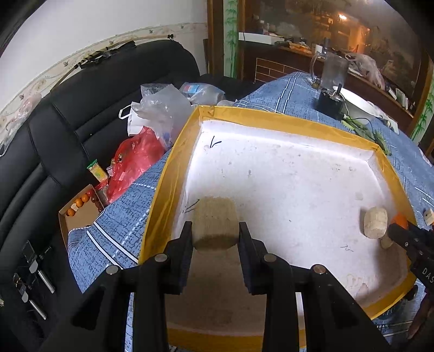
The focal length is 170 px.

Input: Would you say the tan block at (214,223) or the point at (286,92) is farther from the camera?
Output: The point at (286,92).
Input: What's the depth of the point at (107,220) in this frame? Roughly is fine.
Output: Approx. 0.16 metres.
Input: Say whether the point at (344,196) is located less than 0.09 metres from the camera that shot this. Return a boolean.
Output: False
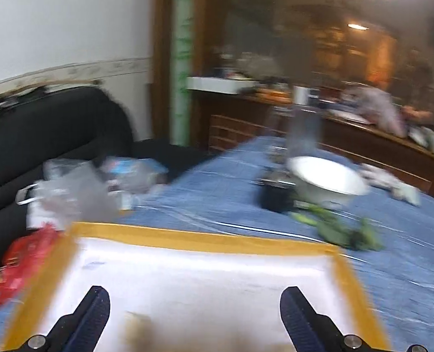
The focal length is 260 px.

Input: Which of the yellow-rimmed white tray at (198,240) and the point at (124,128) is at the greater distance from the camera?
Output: The point at (124,128).
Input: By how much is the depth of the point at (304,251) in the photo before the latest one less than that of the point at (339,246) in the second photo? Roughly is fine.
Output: 0.20 metres.
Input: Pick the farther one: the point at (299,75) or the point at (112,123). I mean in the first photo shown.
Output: The point at (112,123).
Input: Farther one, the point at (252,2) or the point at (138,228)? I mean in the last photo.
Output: The point at (252,2).
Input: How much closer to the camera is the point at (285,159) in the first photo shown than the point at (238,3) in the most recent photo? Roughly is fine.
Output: 0.91 metres.
